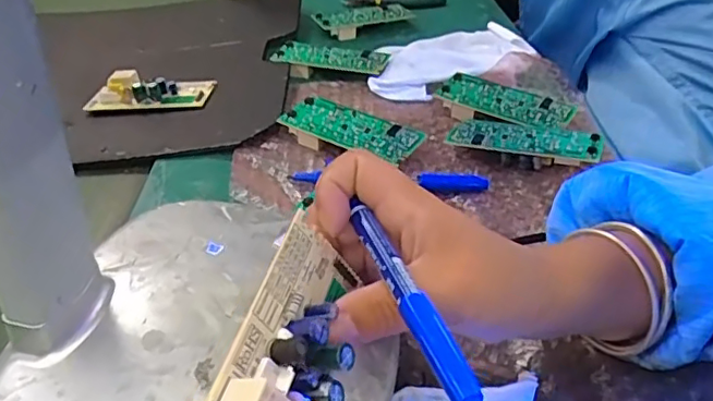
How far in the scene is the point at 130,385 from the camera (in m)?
0.239

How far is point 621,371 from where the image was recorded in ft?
0.961

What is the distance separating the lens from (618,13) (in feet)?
2.150

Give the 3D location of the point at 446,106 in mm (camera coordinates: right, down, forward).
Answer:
(76, -80, 526)

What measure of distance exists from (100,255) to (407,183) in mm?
153

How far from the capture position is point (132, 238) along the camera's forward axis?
31.1cm

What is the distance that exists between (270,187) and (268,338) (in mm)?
229

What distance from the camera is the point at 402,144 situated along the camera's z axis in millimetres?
464

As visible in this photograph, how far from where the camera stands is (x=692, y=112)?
0.610 meters

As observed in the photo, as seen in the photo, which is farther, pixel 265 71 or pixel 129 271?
pixel 265 71

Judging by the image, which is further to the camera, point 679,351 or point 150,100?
point 150,100

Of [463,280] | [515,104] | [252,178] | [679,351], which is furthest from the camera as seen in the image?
[515,104]

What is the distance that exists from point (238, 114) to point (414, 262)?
0.311 m

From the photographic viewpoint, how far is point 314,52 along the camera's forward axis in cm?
61.1

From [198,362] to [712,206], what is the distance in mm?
232

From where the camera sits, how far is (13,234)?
0.216 m

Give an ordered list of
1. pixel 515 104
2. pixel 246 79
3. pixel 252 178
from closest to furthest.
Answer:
pixel 252 178, pixel 515 104, pixel 246 79

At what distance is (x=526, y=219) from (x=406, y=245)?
0.570ft

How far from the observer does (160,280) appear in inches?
10.99

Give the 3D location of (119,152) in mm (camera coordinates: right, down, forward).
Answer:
(-187, -38, 490)

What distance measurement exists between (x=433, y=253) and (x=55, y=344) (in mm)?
155

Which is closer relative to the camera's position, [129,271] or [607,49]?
[129,271]

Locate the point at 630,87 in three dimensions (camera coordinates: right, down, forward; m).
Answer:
(0.293, -0.120, 0.662)
